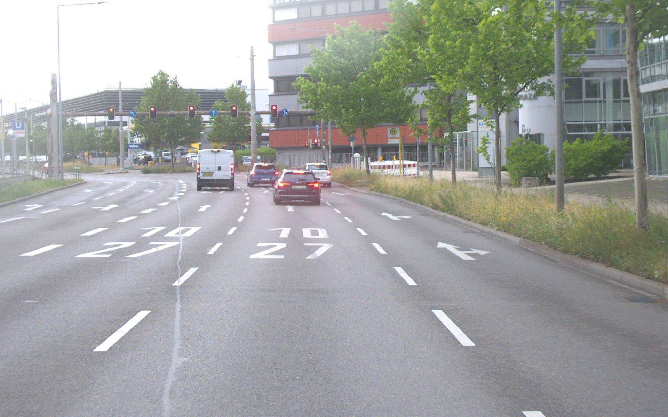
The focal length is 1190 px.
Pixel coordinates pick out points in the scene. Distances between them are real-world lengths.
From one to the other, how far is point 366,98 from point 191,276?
185 feet

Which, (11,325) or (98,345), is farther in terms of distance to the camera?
(11,325)

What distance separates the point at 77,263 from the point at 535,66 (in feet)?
71.5

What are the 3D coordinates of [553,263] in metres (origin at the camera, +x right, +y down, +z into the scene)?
(3.96, 1.05, 21.31)

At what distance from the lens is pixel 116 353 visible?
33.8 feet

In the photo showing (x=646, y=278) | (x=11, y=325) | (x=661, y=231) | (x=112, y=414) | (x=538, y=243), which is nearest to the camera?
(x=112, y=414)

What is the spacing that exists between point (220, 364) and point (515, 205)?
2352 cm

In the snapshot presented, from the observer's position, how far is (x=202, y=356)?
10.2 m

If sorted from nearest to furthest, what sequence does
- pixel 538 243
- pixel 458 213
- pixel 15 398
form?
pixel 15 398 → pixel 538 243 → pixel 458 213

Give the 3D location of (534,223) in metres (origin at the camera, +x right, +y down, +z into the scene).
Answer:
(4.62, 0.45, 27.12)

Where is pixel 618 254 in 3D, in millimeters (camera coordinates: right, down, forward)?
(4520, 790, 18808)

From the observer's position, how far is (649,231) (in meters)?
19.6

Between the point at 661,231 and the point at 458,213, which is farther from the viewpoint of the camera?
the point at 458,213

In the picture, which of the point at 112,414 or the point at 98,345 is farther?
the point at 98,345

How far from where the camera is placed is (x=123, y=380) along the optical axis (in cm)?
902

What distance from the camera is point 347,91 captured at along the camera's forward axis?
73027mm

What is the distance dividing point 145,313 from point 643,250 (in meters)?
8.73

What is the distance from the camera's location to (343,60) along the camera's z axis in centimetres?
7411

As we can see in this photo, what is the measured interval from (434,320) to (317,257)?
9013 mm

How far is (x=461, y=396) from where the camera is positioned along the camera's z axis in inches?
331

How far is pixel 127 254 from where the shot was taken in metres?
21.9

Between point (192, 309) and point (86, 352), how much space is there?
3.13 metres

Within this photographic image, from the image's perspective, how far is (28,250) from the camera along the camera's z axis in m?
22.9
